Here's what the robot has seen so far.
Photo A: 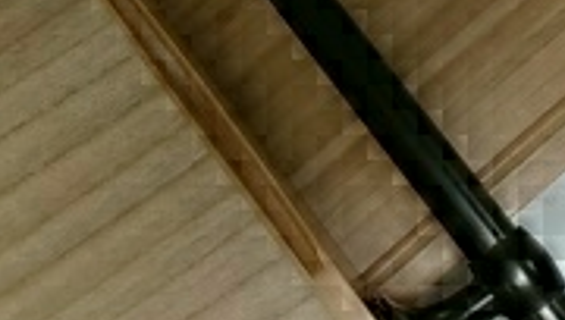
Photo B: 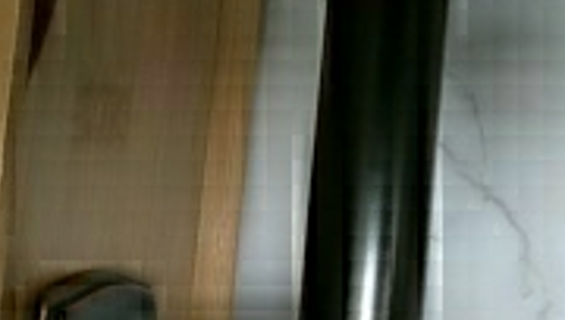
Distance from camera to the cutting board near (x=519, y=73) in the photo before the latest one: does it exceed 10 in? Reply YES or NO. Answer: YES
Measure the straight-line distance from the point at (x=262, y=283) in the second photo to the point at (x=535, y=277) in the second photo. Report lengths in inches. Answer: 2.5 in
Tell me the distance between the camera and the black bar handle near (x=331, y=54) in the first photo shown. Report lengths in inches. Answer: 14.8 in
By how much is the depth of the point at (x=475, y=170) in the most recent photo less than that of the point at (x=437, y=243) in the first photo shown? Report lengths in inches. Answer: 8.0 in
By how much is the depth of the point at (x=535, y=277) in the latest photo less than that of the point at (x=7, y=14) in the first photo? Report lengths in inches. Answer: 8.9 in
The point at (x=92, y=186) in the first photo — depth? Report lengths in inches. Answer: 17.4 in
